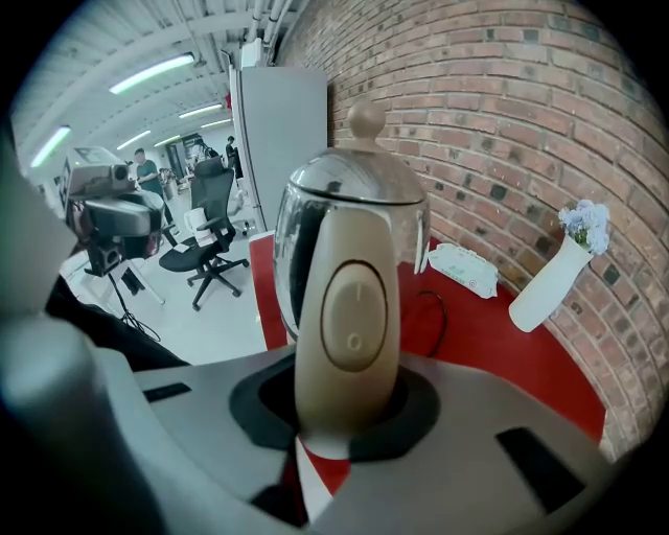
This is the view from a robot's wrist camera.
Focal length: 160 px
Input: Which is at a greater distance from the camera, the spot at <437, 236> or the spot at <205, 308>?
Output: The spot at <205, 308>
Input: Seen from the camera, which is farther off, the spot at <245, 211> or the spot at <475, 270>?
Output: The spot at <245, 211>
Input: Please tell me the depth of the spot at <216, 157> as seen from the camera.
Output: 103.2 cm
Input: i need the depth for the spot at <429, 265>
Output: 40.6 cm
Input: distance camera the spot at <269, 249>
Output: 45.9 cm
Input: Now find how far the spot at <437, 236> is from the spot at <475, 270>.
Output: 23.5 cm
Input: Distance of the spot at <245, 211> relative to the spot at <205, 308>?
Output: 190.7 cm
